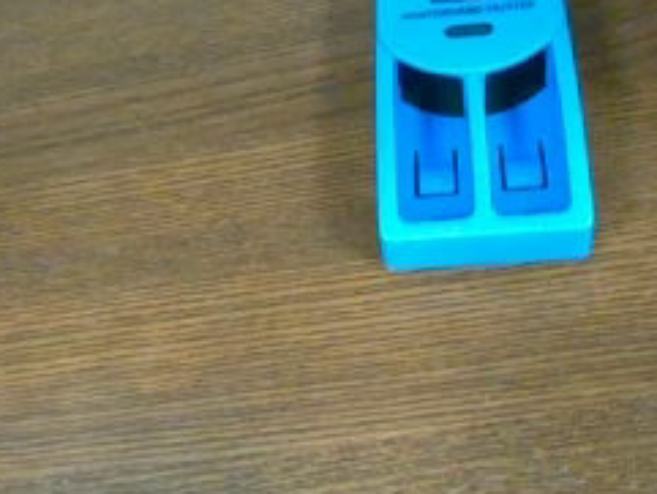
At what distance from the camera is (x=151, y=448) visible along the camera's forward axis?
21.8cm

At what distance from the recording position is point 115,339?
0.774ft

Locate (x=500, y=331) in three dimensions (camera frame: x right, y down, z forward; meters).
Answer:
(0.043, 0.021, 0.221)

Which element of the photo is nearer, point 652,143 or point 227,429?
point 227,429

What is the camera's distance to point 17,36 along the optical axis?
12.03 inches

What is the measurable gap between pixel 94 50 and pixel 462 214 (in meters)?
0.147

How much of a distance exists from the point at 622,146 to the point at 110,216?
14.6 cm

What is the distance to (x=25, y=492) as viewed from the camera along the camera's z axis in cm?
21.7

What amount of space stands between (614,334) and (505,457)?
41 mm

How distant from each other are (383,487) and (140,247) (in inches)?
3.86

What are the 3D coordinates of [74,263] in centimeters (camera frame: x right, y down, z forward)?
(-7.2, 0.5, 25.2)

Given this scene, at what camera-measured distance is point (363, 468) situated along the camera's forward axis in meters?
0.208

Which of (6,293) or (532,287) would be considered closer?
(532,287)

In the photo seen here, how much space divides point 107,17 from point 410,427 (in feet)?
0.590

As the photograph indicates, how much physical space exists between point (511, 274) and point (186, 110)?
0.114 meters

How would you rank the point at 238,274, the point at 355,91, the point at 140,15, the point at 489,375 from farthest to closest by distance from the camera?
the point at 140,15, the point at 355,91, the point at 238,274, the point at 489,375

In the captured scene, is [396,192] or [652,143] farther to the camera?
[652,143]

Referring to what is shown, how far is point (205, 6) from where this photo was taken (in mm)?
299

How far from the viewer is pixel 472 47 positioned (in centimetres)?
23.6

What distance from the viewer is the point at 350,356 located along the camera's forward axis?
22.3cm

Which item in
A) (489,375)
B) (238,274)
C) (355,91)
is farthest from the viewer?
(355,91)

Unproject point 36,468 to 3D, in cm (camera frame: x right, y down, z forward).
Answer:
(-7.4, 5.6, 22.0)

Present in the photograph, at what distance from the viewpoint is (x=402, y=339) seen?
0.733 ft
